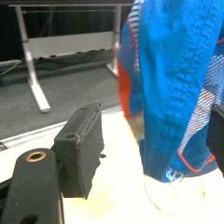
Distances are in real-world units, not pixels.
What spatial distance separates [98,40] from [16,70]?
0.785 m

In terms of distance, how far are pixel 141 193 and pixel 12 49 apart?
6.287 ft

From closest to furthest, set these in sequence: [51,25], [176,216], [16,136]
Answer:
[176,216] → [16,136] → [51,25]

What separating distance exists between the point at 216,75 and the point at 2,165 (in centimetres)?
46.8

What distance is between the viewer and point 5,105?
1.563 meters

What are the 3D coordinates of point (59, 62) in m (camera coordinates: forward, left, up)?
(2.123, 0.520, 0.494)

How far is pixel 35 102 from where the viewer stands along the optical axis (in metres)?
1.608

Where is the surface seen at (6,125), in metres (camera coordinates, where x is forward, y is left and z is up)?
(1.404, 0.678, -0.088)

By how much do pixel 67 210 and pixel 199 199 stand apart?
0.870ft

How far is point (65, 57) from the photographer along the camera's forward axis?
223.5 centimetres

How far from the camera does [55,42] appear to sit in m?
1.627

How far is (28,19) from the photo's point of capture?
1.619 meters

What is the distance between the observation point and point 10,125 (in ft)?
4.616

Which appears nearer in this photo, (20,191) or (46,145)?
(20,191)

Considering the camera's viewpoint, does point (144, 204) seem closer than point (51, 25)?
Yes

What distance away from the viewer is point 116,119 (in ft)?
1.926

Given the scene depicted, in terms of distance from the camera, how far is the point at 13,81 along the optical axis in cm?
180.0
